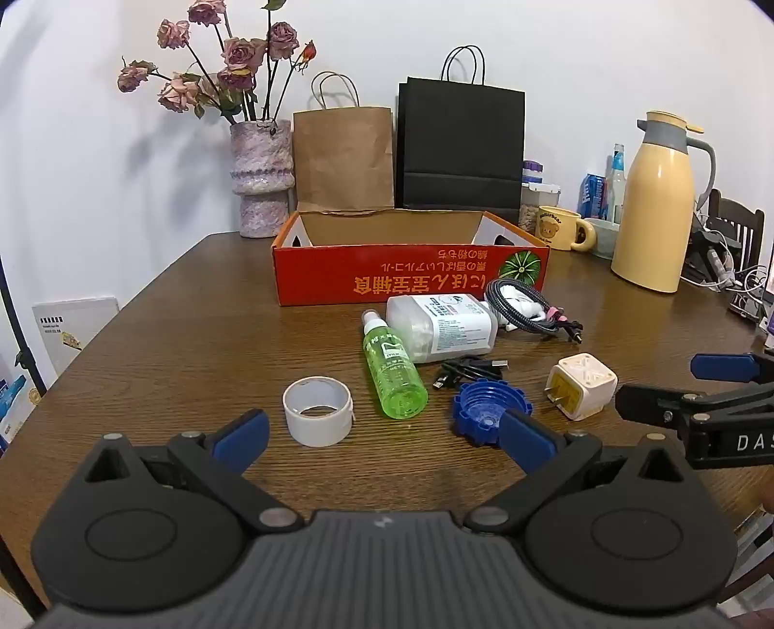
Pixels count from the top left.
> Nearer to camera: the flower vase @ (261, 149), or the green spray bottle @ (401, 392)?
[1] the flower vase [2] the green spray bottle
[2]
> Does the white tape roll @ (313, 392) or the brown paper bag @ (342, 147) sit farther from the camera?
[1] the white tape roll [2] the brown paper bag
[2]
> How far should the jaws open to grab the green spray bottle @ (401, 392)?
[1] 1 inch [2] 2 inches
[1]
> Is the white tape roll @ (313, 392)'s width under 0.7 inches?
[1] Yes [2] No
[2]
